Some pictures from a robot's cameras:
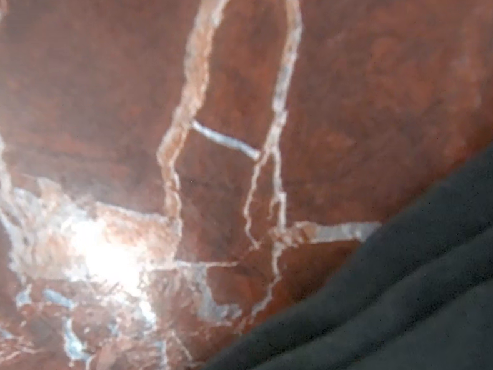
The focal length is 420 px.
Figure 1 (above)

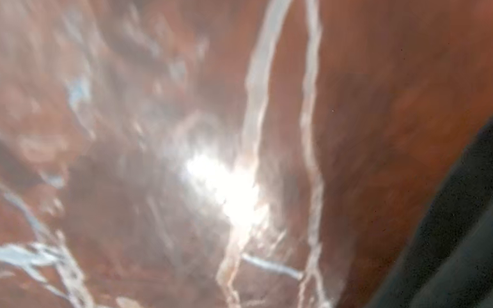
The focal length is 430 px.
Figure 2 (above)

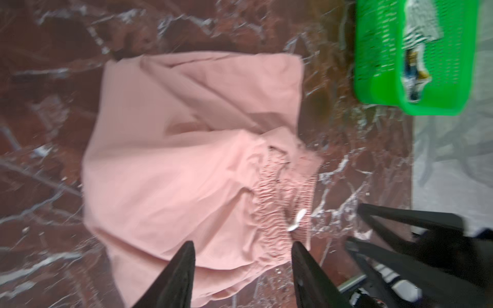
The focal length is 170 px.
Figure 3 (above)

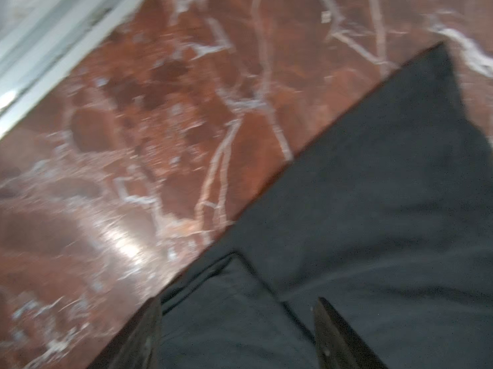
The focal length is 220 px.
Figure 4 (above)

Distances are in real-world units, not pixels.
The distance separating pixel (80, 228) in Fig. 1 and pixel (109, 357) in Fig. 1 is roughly 0.03 m.
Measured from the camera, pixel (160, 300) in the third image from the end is 0.10 m away.
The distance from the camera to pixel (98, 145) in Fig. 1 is 0.08 m.
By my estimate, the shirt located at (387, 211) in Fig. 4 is 0.22 m from the camera.
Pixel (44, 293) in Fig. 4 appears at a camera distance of 0.17 m.
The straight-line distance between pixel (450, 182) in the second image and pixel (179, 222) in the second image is 0.05 m.
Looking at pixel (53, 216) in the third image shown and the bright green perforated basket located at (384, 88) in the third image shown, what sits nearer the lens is pixel (53, 216) in the third image shown.
